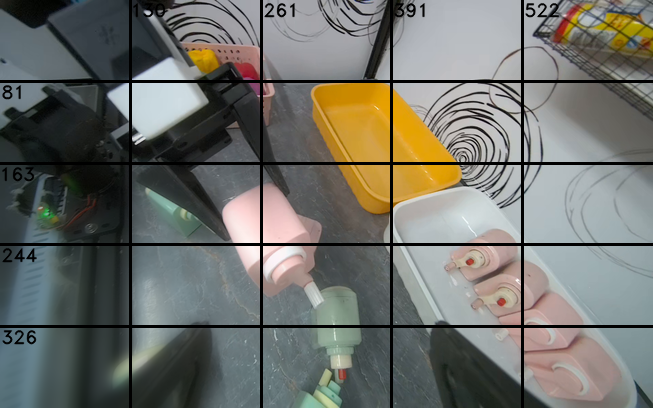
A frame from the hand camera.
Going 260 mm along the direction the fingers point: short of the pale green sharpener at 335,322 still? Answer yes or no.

No

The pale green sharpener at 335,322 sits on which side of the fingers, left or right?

Right

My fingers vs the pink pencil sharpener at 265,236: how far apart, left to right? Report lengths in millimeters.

Left by 41 mm

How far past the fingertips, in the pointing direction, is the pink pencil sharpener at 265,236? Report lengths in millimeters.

78 mm

